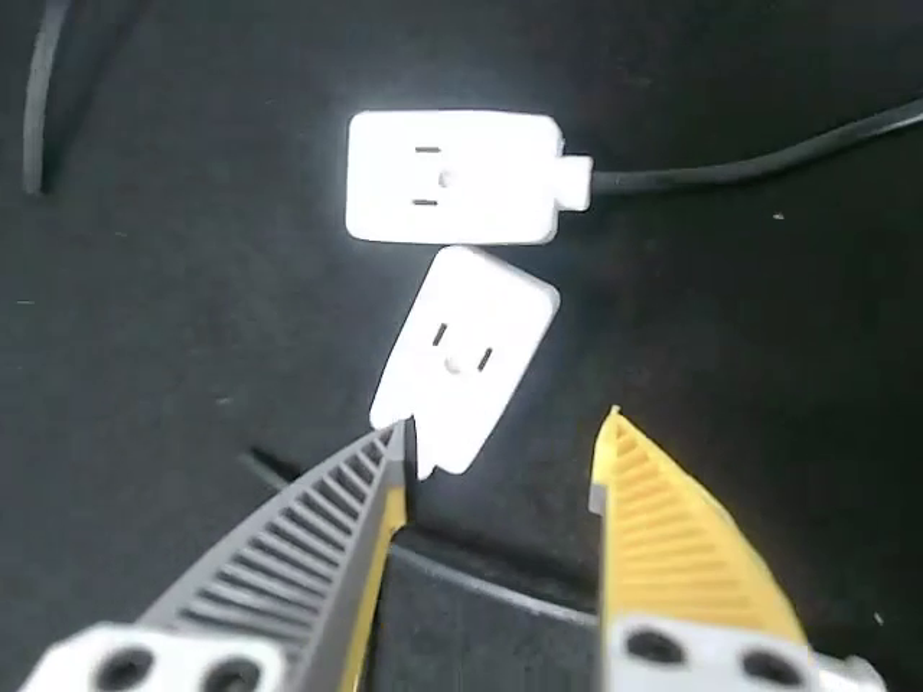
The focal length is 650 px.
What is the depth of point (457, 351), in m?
0.15
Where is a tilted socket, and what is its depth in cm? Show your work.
Location: (465, 353)
Opposite edges: (397, 338), (512, 395)
Size in the image = sqrt((512 - 397)^2 + (395 - 338)^2) = 128 px
Actual size: about 3.1 cm
Depth = focal length * actual size / size in the image = 650 * 3.1 / 128 = 15.7 cm
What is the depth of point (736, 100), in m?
0.15
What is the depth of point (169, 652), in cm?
7.3
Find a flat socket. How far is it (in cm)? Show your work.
Location: (455, 176)
Opposite edges: (346, 177), (592, 177)
Size in the image = 592 - 346 = 246 px
Actual size: about 5.9 cm
Depth = focal length * actual size / size in the image = 650 * 5.9 / 246 = 15.6 cm
